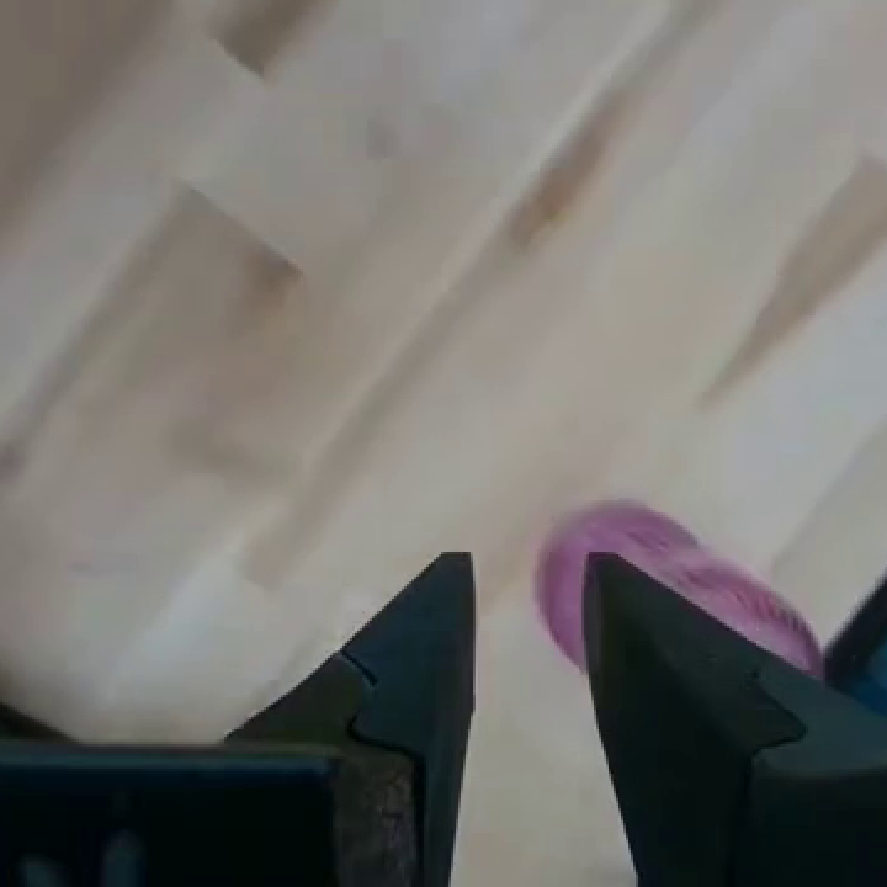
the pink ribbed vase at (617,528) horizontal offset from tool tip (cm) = 4.9 to the right
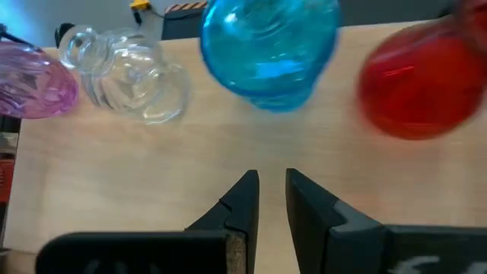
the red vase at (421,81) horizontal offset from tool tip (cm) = 7.5 to the right
